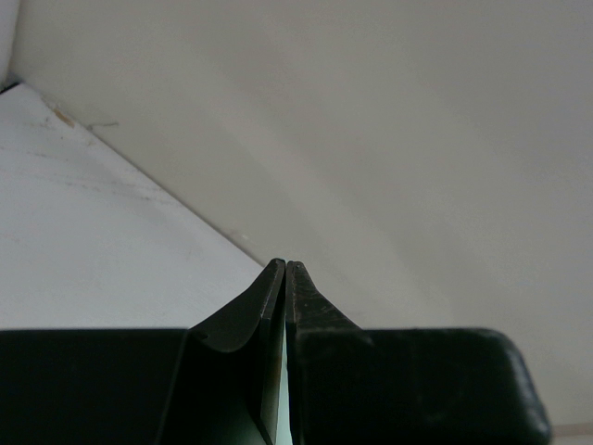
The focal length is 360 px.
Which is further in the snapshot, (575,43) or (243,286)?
(243,286)

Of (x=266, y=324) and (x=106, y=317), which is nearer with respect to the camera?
(x=266, y=324)

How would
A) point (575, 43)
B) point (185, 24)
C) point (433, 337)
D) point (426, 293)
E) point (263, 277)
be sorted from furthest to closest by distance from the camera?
1. point (426, 293)
2. point (185, 24)
3. point (575, 43)
4. point (263, 277)
5. point (433, 337)

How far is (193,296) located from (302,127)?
0.888 feet

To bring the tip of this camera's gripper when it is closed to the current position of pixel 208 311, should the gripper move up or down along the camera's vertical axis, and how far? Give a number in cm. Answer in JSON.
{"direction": "down", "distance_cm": 10.0}

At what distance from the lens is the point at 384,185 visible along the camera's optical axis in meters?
0.444

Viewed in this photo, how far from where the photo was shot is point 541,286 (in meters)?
0.499

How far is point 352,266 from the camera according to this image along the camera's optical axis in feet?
1.840

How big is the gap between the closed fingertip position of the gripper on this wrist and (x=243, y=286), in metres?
0.430

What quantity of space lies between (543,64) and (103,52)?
1.463 ft

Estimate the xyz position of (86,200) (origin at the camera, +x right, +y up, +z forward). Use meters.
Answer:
(-0.267, 0.034, 0.451)

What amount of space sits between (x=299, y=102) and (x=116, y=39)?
0.210m

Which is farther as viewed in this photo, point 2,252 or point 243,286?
point 243,286

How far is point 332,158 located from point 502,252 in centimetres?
25.9

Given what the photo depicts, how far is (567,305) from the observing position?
20.21 inches

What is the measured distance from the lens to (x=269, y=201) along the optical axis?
19.92 inches

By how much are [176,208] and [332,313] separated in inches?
19.35

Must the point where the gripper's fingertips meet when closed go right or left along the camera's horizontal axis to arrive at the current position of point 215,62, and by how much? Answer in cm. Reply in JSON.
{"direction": "left", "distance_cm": 8.3}

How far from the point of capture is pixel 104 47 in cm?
39.8

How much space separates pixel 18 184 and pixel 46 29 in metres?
0.176

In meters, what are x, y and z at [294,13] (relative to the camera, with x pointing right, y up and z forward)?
(-0.005, 0.198, 0.332)

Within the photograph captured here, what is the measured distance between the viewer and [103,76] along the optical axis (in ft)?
1.392

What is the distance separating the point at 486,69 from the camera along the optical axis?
328 millimetres

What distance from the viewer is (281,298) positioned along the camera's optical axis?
0.351ft

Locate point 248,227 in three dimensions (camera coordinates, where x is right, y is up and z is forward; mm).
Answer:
(-77, 0, 553)

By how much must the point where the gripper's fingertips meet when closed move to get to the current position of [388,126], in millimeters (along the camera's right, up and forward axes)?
(102, 125, 239)

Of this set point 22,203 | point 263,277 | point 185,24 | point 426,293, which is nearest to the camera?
point 263,277
